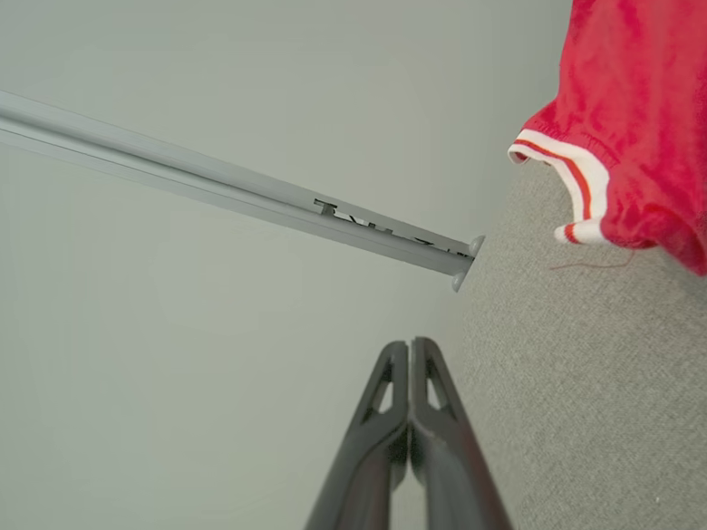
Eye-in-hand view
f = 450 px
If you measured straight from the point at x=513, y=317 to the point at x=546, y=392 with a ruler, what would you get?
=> About 3.1 in apart.
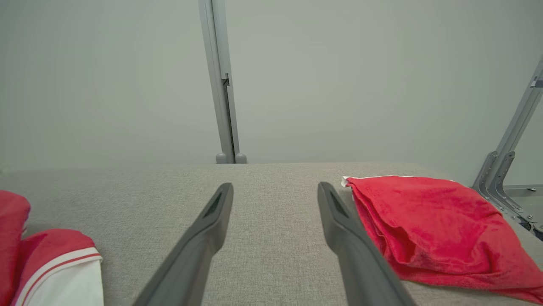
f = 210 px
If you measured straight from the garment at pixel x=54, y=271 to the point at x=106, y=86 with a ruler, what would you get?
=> About 28.2 in apart.
